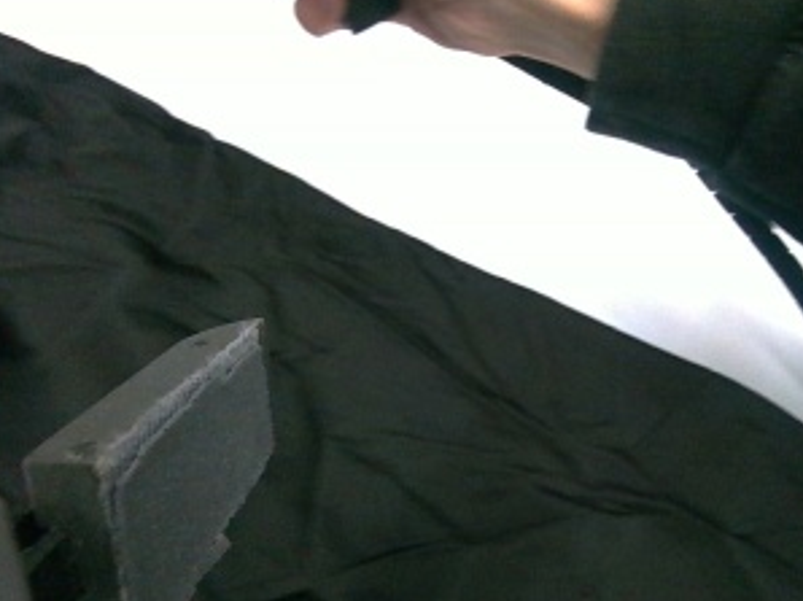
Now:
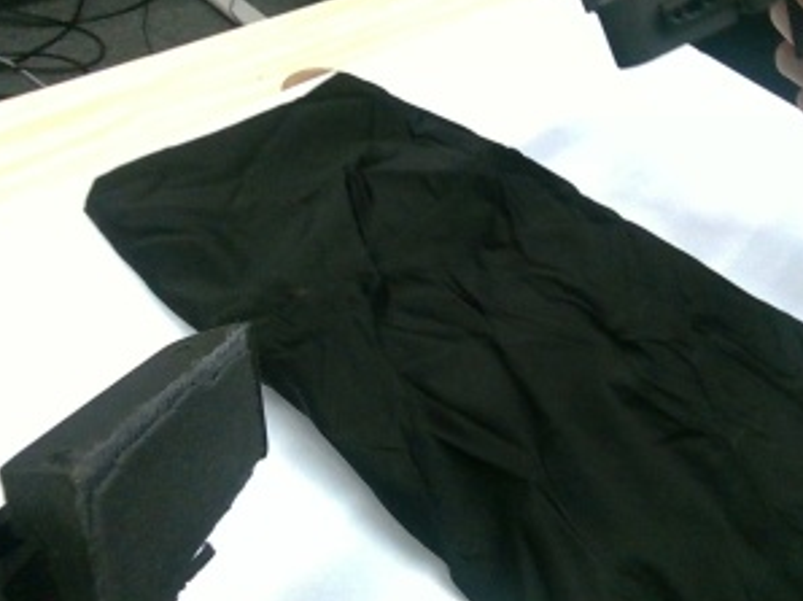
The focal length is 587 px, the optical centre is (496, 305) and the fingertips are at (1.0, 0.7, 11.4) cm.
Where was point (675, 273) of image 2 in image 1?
[272, 196]
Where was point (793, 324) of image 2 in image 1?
[405, 241]
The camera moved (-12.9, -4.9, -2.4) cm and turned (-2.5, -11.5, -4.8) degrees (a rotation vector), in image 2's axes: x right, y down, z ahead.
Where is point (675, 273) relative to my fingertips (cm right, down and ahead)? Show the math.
Same point in image 1: (272, 196)
Lens distortion: small
With the camera's turn undone = (272, 196) rotated by (2.5, 11.5, 4.8) degrees = (408, 163)
Shift in x = 408 − 675 = -267 px
Pixels from centre = 408 − 496 = -88 px
Depth = (focal length × move right − pixels from centre × move ahead) ÷ shift = (587 × (-12.9) − (-88) × (-2.4)) ÷ (-267) = (-7572.3 − 211.2) ÷ (-267) = -7783.5 ÷ (-267) = 29.2 cm
Right of the camera = (x − centre x) × depth ÷ focal length = (675 − 496) × 29.2 ÷ 587 = 8.9 cm
Down from the camera = (y − centre y) × depth ÷ focal length = (273 − 305) × 29.2 ÷ 587 = -1.6 cm
Offset = (right, down, depth) − fingertips = (8.9, -1.6, 29.2) − (1.0, 0.7, 11.4) = (7.9, -2.3, 17.8) cm
Between the fingers? no
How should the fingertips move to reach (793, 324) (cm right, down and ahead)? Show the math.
Same point in image 1: (405, 241)
Lens distortion: small
With the camera's turn undone = (405, 241) rotated by (2.5, 11.5, 4.8) degrees = (530, 213)
Shift in x = 530 − 793 = -263 px
Pixels from centre = 530 − 496 = 34 px
Depth = (focal length × move right − pixels from centre × move ahead) ÷ shift = (587 × (-12.9) − 34 × (-2.4)) ÷ (-263) = (-7572.3 − (-81.6)) ÷ (-263) = -7490.7 ÷ (-263) = 28.5 cm
Right of the camera = (x − centre x) × depth ÷ focal length = (793 − 496) × 28.5 ÷ 587 = 14.4 cm
Down from the camera = (y − centre y) × depth ÷ focal length = (324 − 305) × 28.5 ÷ 587 = 0.9 cm
Offset = (right, down, depth) − fingertips = (14.4, 0.9, 28.5) − (1.0, 0.7, 11.4) = (13.4, 0.2, 17.1) cm
Between the fingers? no
